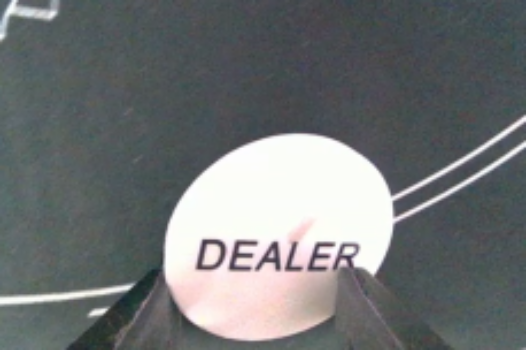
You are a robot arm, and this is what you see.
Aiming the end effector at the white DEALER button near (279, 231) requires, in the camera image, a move up.
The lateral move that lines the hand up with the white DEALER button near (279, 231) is 0.4cm to the right.
